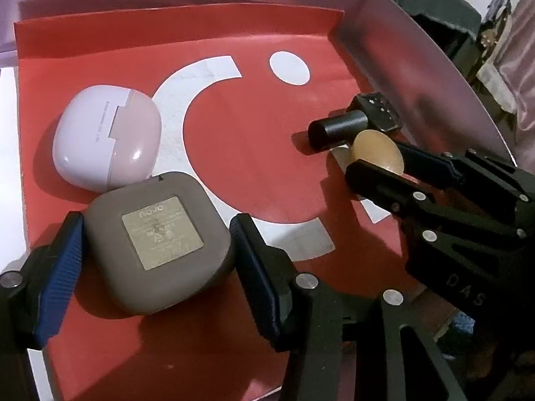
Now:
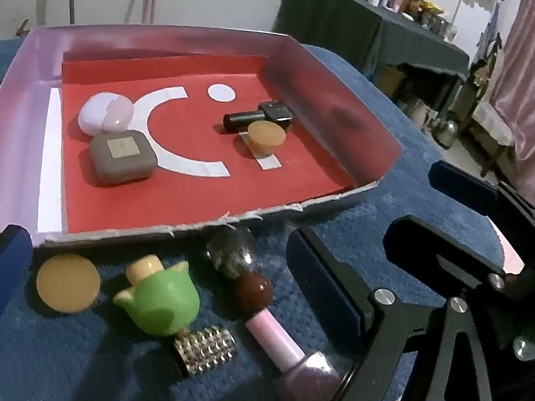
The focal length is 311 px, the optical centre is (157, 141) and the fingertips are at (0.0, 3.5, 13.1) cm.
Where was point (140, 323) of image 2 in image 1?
out of view
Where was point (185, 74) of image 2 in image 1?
[229, 33]
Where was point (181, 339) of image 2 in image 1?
out of view
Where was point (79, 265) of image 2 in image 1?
out of view
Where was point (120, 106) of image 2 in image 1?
[135, 115]
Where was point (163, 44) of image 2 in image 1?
out of view
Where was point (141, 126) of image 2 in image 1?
[176, 150]
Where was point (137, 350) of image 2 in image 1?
out of view
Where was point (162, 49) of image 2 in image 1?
out of view
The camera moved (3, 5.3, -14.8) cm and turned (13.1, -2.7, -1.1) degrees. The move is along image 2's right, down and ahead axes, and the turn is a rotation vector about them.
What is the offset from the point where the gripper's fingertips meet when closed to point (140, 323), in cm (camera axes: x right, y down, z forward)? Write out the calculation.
In image 1: out of view, so can't triangulate
Estimated depth ~ 14.7 cm
Right of the camera ~ -0.9 cm
Down from the camera ~ 9.9 cm
From the fingertips = (right, down, depth) - fingertips = (-0.9, 9.9, 14.7) - (0.0, 3.5, 13.1) = (-0.9, 6.4, 1.6) cm
Would closing now pinch that exact spot? no
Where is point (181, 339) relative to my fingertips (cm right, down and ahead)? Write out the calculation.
In image 1: out of view, so can't triangulate
Estimated depth ~ 14.1 cm
Right of the camera ~ 1.3 cm
Down from the camera ~ 10.6 cm
From the fingertips = (right, down, depth) - fingertips = (1.3, 10.6, 14.1) - (0.0, 3.5, 13.1) = (1.3, 7.1, 1.0) cm
Would closing now pinch that exact spot? no
